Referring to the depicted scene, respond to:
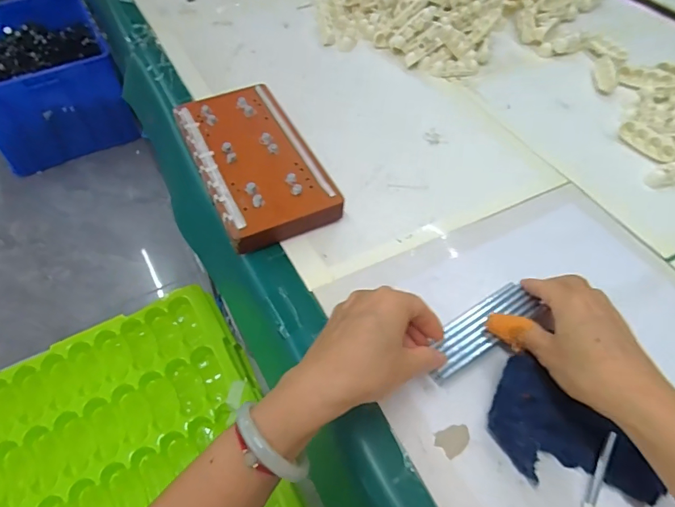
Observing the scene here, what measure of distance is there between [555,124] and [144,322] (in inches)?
22.23

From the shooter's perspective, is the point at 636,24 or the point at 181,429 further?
the point at 636,24

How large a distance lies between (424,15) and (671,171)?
1.172ft

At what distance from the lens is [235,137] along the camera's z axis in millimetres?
488

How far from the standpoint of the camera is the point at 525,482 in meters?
0.328

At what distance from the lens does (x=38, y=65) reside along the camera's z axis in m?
1.638

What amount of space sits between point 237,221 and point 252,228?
0.016 m

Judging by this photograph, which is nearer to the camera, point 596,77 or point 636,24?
point 596,77

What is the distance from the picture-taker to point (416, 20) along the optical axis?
63.2cm

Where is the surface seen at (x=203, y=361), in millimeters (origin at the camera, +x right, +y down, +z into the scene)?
(-157, 126, 515)

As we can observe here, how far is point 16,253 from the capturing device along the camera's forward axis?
1504mm

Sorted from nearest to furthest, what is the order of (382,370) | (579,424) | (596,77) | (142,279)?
(382,370) → (579,424) → (596,77) → (142,279)

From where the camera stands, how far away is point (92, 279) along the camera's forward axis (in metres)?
1.408

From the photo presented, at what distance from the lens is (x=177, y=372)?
52.2 centimetres

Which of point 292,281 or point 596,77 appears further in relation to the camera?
point 596,77

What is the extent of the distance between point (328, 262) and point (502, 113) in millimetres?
331

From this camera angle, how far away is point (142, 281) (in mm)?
1479

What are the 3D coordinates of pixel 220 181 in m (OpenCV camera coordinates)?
(-0.120, -0.074, 0.450)

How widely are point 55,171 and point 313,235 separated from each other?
166.9 centimetres

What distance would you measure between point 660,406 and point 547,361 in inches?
2.91

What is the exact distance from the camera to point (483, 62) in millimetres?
646

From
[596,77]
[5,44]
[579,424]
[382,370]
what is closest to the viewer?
[382,370]

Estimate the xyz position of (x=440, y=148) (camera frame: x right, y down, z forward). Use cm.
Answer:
(12.0, -12.4, 54.2)
